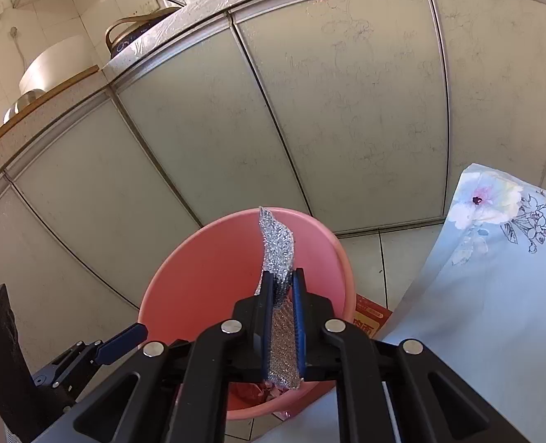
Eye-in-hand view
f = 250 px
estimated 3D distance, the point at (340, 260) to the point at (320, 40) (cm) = 41.9
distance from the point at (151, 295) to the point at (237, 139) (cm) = 43.8
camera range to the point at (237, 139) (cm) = 58.7
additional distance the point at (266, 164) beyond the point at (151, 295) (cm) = 37.0
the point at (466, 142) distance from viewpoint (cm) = 46.0
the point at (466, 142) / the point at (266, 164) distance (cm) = 51.4
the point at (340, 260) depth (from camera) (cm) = 20.2
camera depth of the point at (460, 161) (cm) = 50.0
